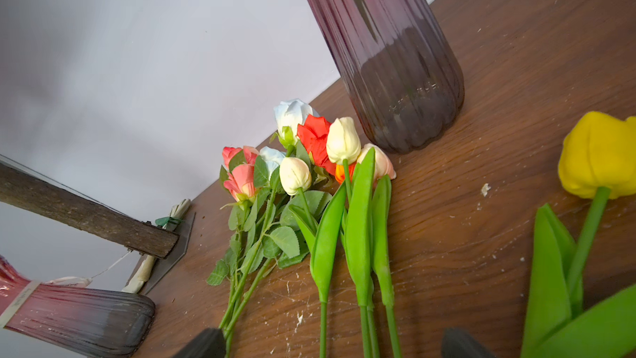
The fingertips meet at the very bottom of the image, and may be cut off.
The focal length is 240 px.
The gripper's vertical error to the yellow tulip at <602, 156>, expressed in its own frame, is 56 millimetres up.
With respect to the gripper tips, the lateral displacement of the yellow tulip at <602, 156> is 140 millimetres right.
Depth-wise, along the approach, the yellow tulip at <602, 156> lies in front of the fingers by 60 millimetres.
